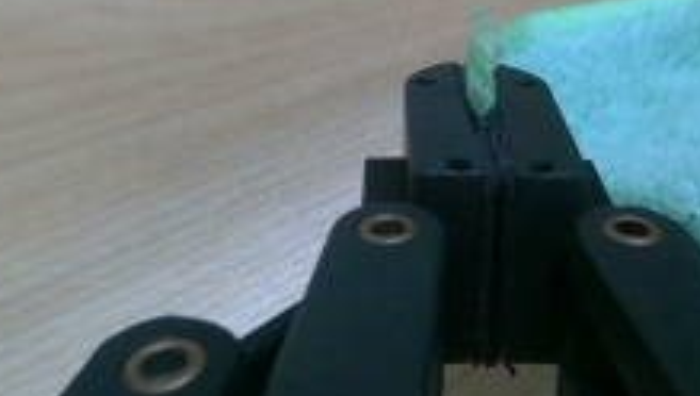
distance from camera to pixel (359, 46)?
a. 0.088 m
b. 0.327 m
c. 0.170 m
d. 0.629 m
c. 0.170 m
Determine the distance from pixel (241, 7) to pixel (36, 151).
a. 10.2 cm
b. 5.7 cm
b. 5.7 cm
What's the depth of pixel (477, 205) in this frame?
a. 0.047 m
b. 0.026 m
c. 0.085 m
c. 0.085 m
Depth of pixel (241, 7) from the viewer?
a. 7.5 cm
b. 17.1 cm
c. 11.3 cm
b. 17.1 cm
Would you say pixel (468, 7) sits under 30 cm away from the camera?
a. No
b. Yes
b. Yes
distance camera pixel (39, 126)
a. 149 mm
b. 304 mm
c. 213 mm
a. 149 mm
